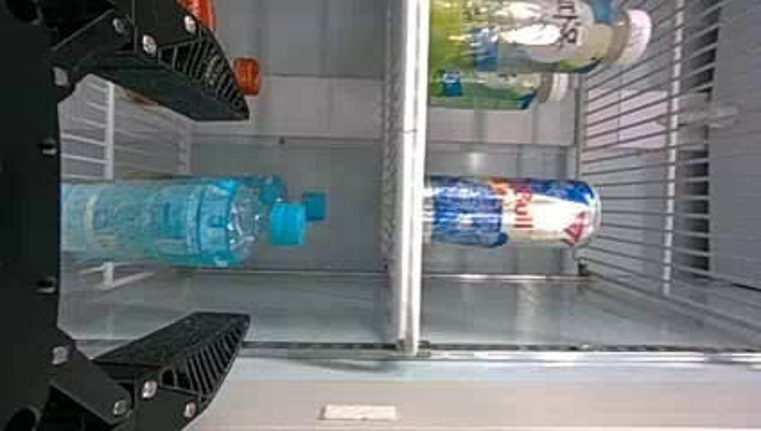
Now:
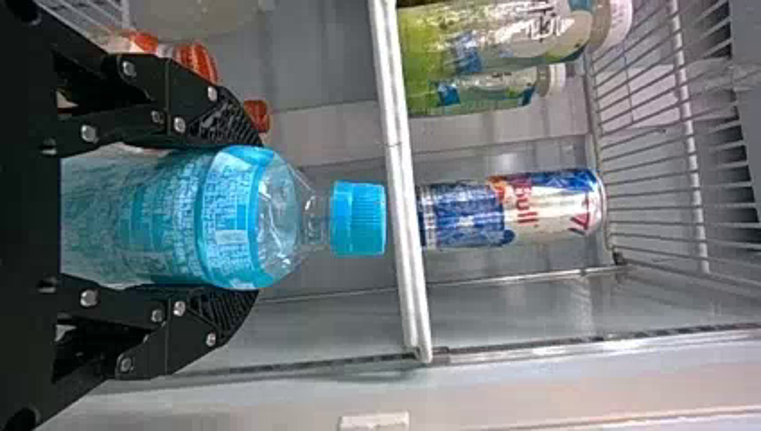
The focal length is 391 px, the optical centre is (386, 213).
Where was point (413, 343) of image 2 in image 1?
[401, 336]
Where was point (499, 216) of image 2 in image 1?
[497, 218]
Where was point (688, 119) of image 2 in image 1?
[673, 147]
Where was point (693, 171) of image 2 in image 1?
[669, 197]
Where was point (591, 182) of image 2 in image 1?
[588, 196]
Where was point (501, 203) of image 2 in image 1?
[501, 205]
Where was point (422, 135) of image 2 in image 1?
hidden
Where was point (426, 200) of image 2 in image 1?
[426, 191]
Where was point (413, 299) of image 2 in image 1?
[407, 290]
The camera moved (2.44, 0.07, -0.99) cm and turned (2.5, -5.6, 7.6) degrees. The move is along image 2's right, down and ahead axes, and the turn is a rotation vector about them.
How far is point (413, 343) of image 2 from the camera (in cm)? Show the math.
In image 1: (401, 336)
Lens distortion: small
With the camera's turn undone = (401, 336) rotated by (-2.5, 5.6, -7.6) degrees = (458, 351)
Parallax in x = 458 - 413 = 45 px
Pixels from centre = 458 - 386 = 72 px
Depth = (focal length * move right - pixels from centre * move ahead) / parallax = (391 * 2.44 - 72 * (-0.99)) / 45 = (954.04 - (-71.28)) / 45 = 1025.32 / 45 = 22.8 cm
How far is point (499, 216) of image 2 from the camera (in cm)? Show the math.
In image 1: (497, 218)
Lens distortion: small
With the camera's turn undone = (497, 218) rotated by (-2.5, 5.6, -7.6) degrees = (540, 218)
Parallax in x = 540 - 499 = 41 px
Pixels from centre = 540 - 386 = 154 px
Depth = (focal length * move right - pixels from centre * move ahead) / parallax = (391 * 2.44 - 154 * (-0.99)) / 41 = (954.04 - (-152.46)) / 41 = 1106.5 / 41 = 27.0 cm
